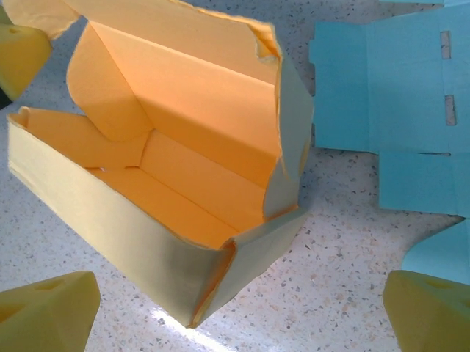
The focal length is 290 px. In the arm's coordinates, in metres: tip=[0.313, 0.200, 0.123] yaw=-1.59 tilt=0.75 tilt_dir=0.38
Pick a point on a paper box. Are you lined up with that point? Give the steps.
Paper box: at (175, 176)
Spot straight below the gripper: (296, 263)
Gap right in the picture ~ -0.088 m
Gap up in the picture ~ 0.066 m
Picture right, in the arm's axes = (cos(yaw), sin(yaw)) = (cos(-1.59), sin(-1.59)) = (-0.019, -1.000)
Picture up, in the arm's axes = (-sin(yaw), cos(yaw)) = (1.000, -0.019)
Move = gap right * picture right + gap up * picture up = -0.088 * (-0.019, -1.000) + 0.066 * (1.000, -0.019) = (0.068, 0.087) m
New position = tip + move = (0.313, 0.200) + (0.068, 0.087) = (0.381, 0.287) m
Length of the move = sqrt(0.068**2 + 0.087**2) = 0.110 m
Lined up (within 0.02 m)? 0.110 >= 0.02, so no
